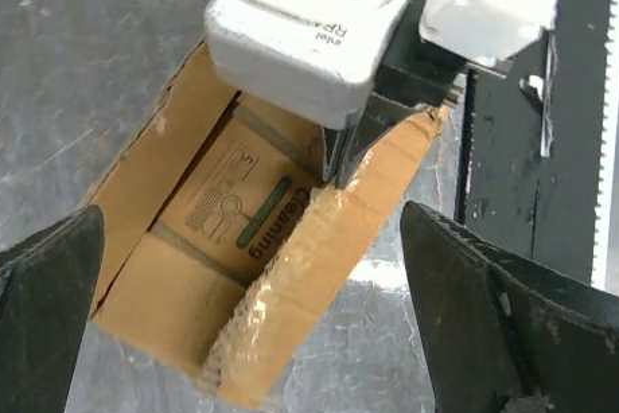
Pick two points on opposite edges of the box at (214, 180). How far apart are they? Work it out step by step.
True span ~ 13.7 cm
Edge pixels: (141, 131), (349, 273)
Span in pixels = sqrt((349 - 141)**2 + (273 - 131)**2) = 252 px
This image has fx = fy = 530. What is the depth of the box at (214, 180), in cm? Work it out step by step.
Distance from the camera = focal length * true span / span in pixels = 530 * 13.7 / 252 = 28.8 cm
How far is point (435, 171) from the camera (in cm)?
44.4
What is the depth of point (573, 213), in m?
0.45
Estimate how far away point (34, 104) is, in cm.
42.7
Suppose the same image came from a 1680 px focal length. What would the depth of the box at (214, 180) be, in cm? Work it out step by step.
Distance from the camera = focal length * true span / span in pixels = 1680 * 13.7 / 252 = 91.3 cm
